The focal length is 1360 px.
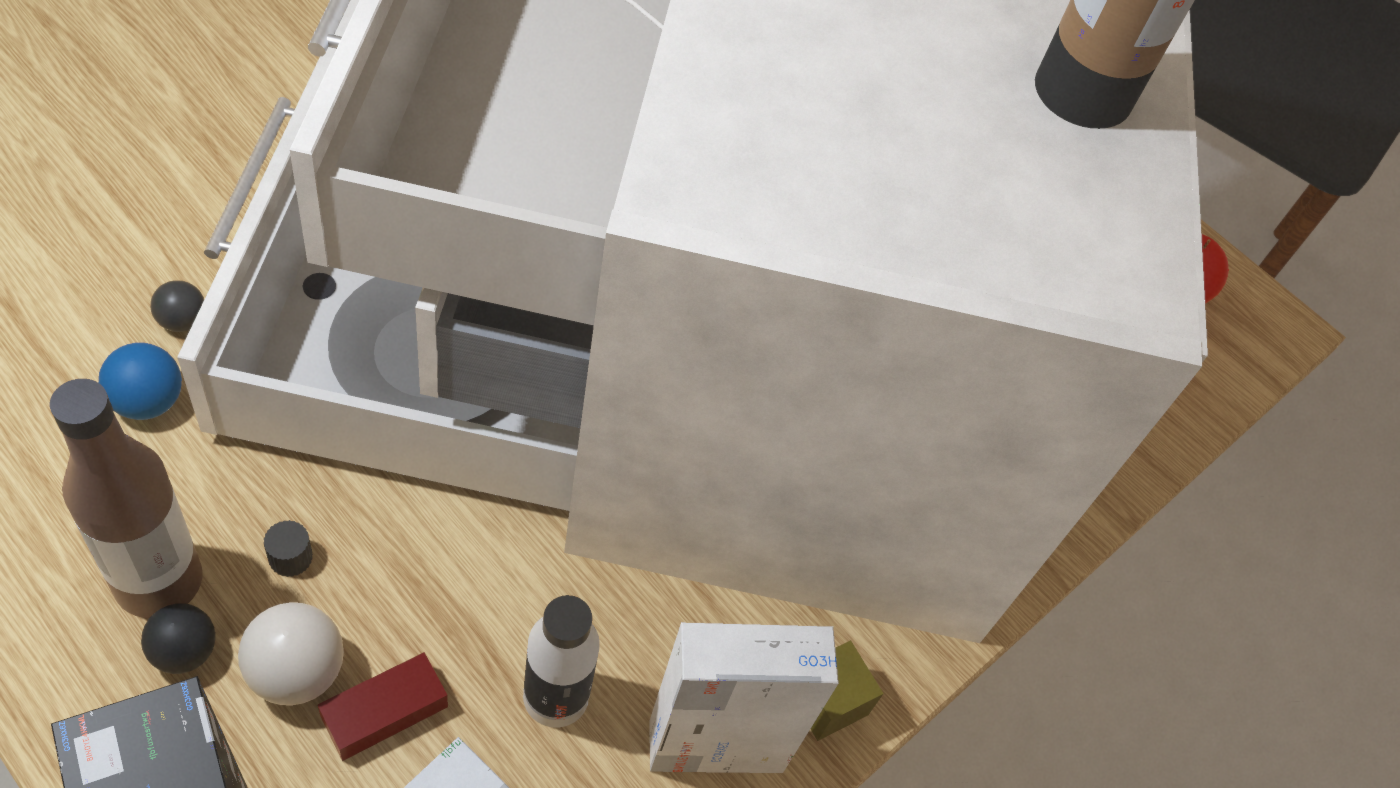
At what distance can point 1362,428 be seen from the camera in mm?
2138

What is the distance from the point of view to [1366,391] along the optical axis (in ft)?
7.153

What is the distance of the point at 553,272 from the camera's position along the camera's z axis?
0.775m

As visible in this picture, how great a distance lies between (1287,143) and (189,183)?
137.0 cm

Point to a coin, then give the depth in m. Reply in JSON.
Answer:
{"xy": [319, 286], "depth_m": 1.076}

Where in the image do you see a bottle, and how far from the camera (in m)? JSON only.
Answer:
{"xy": [124, 504], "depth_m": 0.814}

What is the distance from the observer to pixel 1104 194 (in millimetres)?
763

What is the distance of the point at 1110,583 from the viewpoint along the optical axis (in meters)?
1.921

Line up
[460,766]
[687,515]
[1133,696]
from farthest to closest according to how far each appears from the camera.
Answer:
[1133,696] > [687,515] > [460,766]

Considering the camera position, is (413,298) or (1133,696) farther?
(1133,696)

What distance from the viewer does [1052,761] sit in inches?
69.48

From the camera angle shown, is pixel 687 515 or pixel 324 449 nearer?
pixel 687 515

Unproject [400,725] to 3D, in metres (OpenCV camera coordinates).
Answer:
(-0.199, 0.221, 0.907)

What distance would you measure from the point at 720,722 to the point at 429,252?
1.106 ft

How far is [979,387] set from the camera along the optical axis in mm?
752

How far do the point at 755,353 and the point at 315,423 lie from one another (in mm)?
366

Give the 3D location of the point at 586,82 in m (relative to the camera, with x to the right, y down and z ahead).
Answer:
(-0.076, -0.209, 0.913)

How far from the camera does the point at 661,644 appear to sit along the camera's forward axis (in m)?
0.976

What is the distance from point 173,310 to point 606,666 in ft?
1.393
